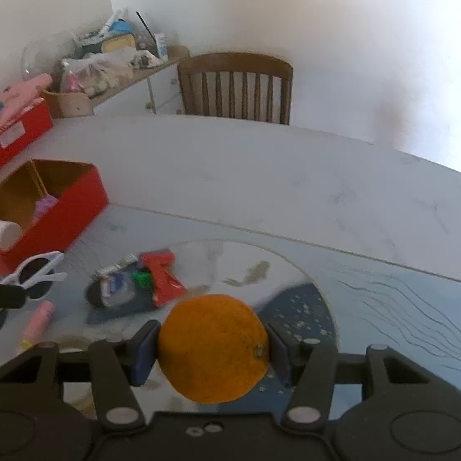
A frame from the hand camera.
(1) Estimate the orange fruit's real width, not how big it looks in the image. In centimetres, please. Return JSON.
Solution: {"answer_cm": 4.4}
(2) From the camera, how far is the orange fruit? In centimetres, please. Return JSON.
Solution: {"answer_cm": 11.5}
